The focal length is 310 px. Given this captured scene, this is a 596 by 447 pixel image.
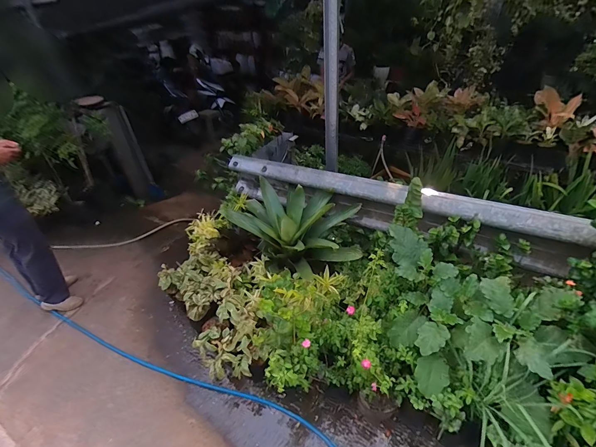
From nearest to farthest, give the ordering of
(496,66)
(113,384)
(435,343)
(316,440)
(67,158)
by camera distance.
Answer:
(435,343)
(316,440)
(113,384)
(496,66)
(67,158)

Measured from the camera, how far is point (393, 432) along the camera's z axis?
4.385ft

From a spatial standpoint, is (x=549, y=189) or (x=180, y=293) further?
(x=549, y=189)

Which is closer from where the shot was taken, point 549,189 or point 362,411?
point 362,411

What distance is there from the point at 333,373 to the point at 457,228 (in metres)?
0.833

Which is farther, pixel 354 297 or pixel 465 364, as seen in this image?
pixel 354 297

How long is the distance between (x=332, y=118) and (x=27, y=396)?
213.4cm

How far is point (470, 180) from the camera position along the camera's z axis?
96.94 inches

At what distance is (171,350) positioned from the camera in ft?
5.568

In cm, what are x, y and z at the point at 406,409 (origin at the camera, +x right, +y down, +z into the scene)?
(48.0, 82.0, 138.2)

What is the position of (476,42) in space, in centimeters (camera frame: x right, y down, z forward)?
(102.5, -104.1, 180.0)

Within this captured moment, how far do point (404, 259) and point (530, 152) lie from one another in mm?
1682

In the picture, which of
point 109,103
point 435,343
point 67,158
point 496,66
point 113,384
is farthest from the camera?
point 109,103

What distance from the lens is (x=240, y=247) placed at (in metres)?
1.916

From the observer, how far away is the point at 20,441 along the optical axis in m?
1.408

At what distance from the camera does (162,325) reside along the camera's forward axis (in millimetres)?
1786

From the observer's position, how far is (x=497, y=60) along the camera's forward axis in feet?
6.182

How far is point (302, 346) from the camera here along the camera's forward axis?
1.297 meters

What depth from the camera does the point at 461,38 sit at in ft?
6.254

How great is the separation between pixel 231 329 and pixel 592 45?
237.1cm

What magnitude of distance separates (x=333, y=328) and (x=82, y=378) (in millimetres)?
1327

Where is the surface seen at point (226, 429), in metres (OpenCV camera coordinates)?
(-0.323, 0.925, 1.408)

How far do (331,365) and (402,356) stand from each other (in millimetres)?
307
